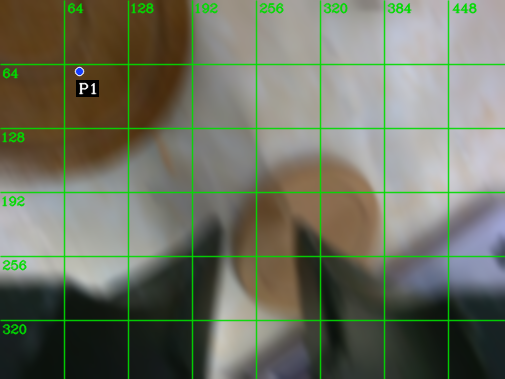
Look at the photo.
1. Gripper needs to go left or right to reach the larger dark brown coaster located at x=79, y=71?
left
